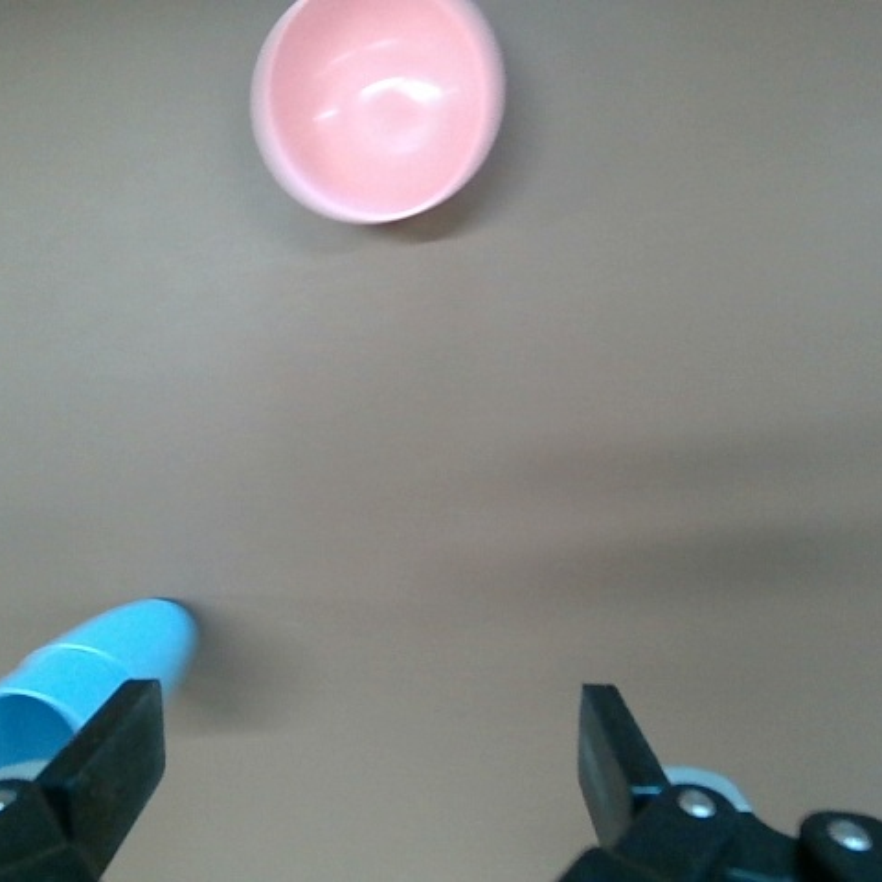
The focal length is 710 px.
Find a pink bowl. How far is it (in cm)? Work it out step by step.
Location: (377, 92)
Edges: (252, 112), (500, 112)
Size in pixels = 500 - 252 = 248 px
Physical size: about 14.1 cm
Distance = focal length * physical size / size in pixels = 710 * 14.1 / 248 = 40.4 cm
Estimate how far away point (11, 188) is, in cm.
47.9
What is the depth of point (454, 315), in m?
0.46
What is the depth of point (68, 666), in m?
0.40
